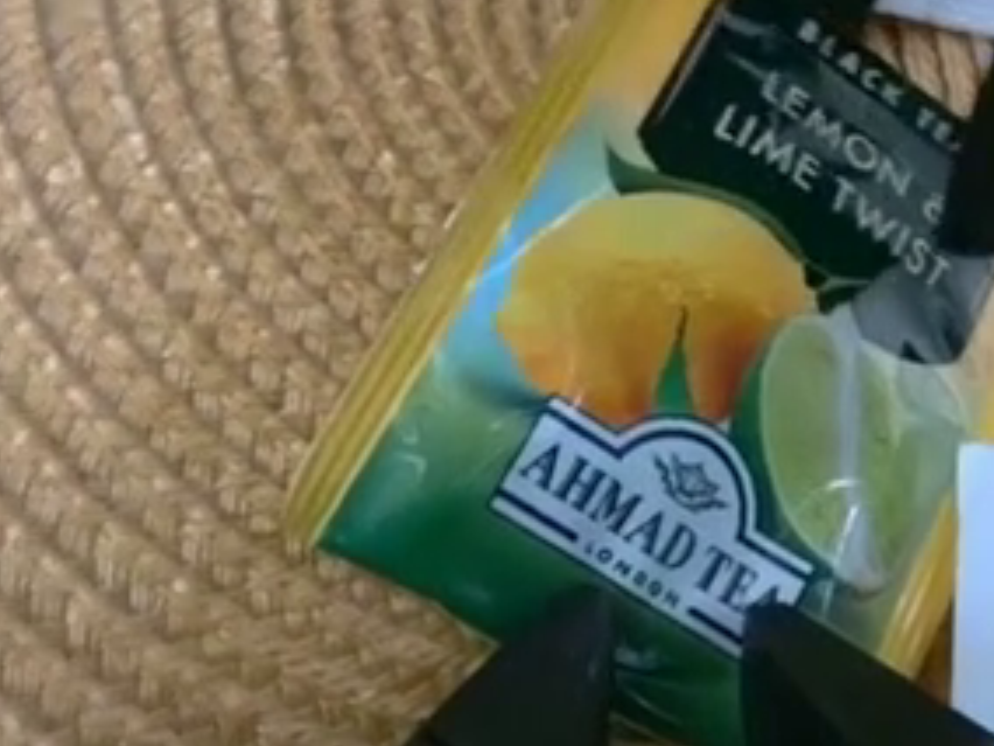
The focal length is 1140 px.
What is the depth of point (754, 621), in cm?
10.1
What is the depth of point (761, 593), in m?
0.103
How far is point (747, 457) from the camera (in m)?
0.105
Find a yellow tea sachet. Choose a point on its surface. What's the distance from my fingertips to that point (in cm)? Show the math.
Where the fingertips would meet: pixel (682, 646), depth ≈ 11.0 cm
Yellow tea sachet: pixel (694, 362), depth ≈ 10.4 cm
Ahead = object depth - fingertip depth = 10.4 - 11.0 = -0.6 cm
Right of the fingertips ≈ 0.1 cm
Down from the fingertips ≈ -2.7 cm
Distance = √(ahead² + right² + down²) = √((-0.6)² + 0.1² + (-2.7)²) = 2.8 cm
